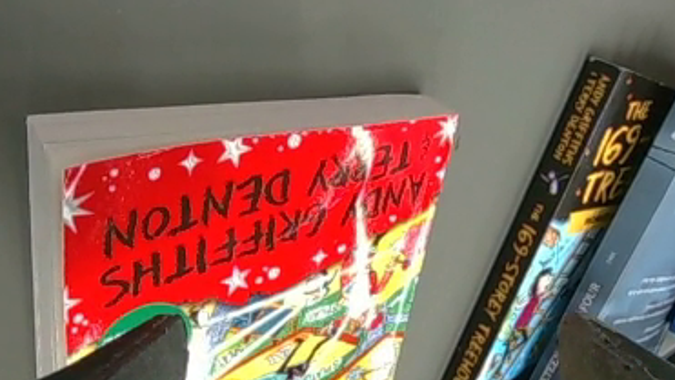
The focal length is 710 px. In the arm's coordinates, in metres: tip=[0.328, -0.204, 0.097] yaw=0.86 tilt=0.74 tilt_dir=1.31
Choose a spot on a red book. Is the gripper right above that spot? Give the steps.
Red book: at (250, 297)
Spot straight below the gripper: (231, 222)
Error right in the picture ~ 0.004 m
Error up in the picture ~ -0.028 m
Picture right, in the arm's axes = (cos(yaw), sin(yaw)) = (cos(0.86), sin(0.86)) = (0.652, 0.758)
Picture up, in the arm's axes = (-sin(yaw), cos(yaw)) = (-0.758, 0.652)
Move = error right * picture right + error up * picture up = 0.004 * (0.652, 0.758) + (-0.028) * (-0.758, 0.652) = (0.024, -0.015) m
Target = tip + move = (0.328, -0.204) + (0.024, -0.015) = (0.352, -0.219) m
Distance to move = sqrt(0.024**2 + (-0.015)**2) = 0.028 m
Lined up (within 0.02 m)? 0.028 >= 0.02, so no
